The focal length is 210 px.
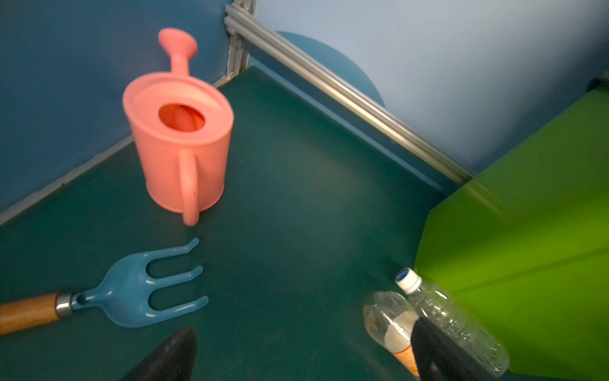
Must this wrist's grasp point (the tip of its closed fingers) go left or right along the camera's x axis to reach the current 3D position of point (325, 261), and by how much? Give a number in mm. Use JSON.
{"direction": "right", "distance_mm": 39}

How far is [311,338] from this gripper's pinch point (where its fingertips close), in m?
0.196

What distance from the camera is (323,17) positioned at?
0.415m

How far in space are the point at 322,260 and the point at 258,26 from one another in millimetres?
437

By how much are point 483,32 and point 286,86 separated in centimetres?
37.1

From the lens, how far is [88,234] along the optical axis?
227 mm

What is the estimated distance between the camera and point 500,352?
0.287 m

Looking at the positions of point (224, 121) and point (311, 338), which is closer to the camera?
point (224, 121)

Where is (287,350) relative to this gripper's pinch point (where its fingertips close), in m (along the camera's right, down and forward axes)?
(-0.013, 0.101, 0.153)

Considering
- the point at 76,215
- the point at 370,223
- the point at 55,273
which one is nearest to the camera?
the point at 55,273

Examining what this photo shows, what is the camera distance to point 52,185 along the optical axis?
0.241 metres

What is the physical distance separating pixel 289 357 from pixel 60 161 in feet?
1.116

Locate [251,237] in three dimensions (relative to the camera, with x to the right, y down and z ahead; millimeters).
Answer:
(-67, 37, 296)

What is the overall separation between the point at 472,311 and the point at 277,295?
11.59 inches

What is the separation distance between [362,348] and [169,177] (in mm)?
301

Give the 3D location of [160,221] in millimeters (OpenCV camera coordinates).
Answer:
(-170, 14, 261)

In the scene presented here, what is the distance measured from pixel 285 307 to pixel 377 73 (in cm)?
45.2

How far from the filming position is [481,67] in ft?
1.242

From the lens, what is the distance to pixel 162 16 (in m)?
0.301

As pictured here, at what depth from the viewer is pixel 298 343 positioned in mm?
255

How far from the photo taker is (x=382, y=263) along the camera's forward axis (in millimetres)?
364

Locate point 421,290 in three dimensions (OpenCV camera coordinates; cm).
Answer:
(17.7, 10.9, 30.8)

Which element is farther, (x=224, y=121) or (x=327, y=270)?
(x=327, y=270)

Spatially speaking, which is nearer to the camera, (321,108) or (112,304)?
(112,304)

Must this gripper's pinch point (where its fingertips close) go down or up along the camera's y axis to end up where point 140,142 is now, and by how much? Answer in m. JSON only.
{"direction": "up", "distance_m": 0.108}

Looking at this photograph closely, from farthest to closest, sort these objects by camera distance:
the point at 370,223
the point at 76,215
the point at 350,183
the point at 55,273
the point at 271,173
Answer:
the point at 350,183
the point at 370,223
the point at 271,173
the point at 76,215
the point at 55,273

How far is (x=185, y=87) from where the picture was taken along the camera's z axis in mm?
217
